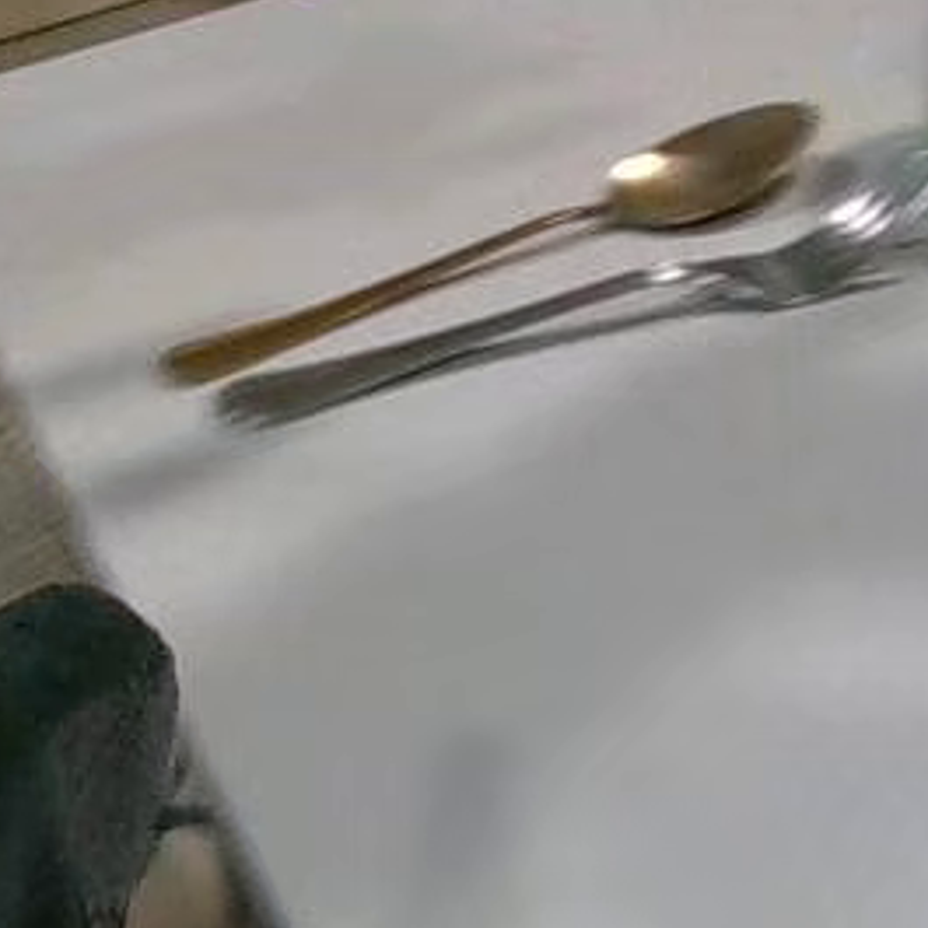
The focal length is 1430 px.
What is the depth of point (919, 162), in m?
0.401
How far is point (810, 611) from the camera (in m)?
0.274
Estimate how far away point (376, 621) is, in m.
0.286
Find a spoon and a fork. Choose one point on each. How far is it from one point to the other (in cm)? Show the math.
Spoon: pixel (730, 162), depth ≈ 38.8 cm
Fork: pixel (831, 260), depth ≈ 36.9 cm
Offset across the image ≈ 3.8 cm
Depth offset = 38.8 - 36.9 = 1.9 cm
Distance = √(offset across the image² + depth offset²) = √(3.8² + 1.9²) = 4.2 cm
